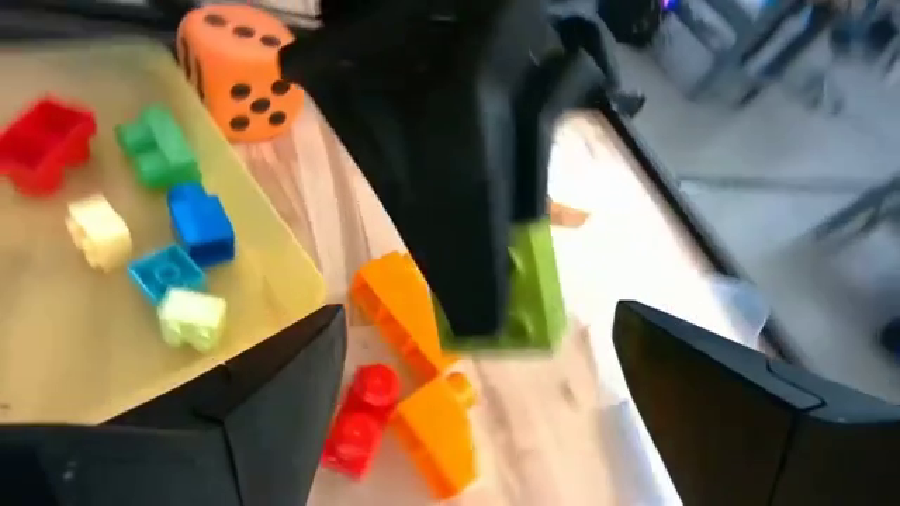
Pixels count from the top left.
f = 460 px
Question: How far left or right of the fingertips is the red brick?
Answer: Left 6.3 centimetres.

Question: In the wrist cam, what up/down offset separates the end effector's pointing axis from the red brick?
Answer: Down 12.8 centimetres.

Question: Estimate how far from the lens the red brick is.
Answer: Approx. 26.7 centimetres.

